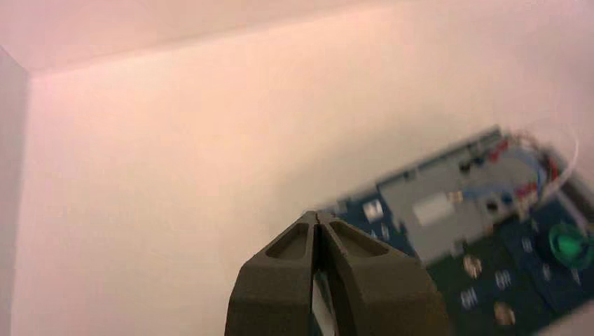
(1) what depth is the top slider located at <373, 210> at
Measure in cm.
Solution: 36.1
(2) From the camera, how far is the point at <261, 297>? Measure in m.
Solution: 0.071
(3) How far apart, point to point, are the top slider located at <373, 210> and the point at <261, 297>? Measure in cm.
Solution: 30.7
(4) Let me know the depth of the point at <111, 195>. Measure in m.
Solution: 0.462
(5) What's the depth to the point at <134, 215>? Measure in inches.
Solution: 17.7
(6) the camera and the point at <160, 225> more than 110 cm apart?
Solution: No.
